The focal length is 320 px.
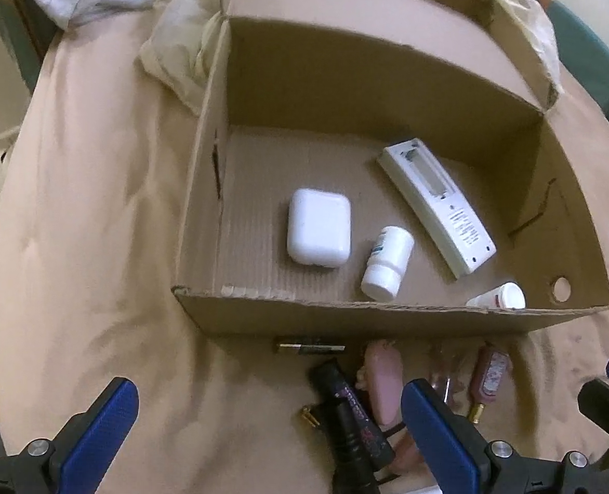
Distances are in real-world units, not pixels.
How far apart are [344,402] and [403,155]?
0.197 m

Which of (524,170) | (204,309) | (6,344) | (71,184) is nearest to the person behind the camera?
(204,309)

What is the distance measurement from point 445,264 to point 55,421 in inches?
12.15

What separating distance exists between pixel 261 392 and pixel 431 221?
17.8 cm

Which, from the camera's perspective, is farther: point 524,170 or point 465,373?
point 524,170

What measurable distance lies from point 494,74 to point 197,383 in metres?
0.332

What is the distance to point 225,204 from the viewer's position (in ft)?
0.735

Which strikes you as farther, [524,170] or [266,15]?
[524,170]

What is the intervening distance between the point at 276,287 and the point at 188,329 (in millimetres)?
63

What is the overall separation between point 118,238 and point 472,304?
268mm

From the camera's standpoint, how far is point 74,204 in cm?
20.0

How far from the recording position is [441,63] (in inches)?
7.78

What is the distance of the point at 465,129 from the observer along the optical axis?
25.8 centimetres

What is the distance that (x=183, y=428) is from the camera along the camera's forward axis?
0.511ft

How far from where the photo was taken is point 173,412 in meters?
0.159

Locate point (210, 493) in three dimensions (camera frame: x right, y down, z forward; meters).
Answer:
(-0.053, 0.145, 0.141)

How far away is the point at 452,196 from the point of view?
0.247m

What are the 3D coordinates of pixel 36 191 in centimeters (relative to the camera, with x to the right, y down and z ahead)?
(-22.3, -5.7, 19.9)

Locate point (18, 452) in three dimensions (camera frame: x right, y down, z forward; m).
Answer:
(-0.193, 0.135, 0.116)

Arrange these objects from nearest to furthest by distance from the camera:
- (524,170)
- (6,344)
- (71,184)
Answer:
(6,344), (71,184), (524,170)

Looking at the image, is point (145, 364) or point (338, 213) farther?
point (338, 213)

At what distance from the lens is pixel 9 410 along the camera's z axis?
12.7 cm

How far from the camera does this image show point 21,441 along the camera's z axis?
0.120 m
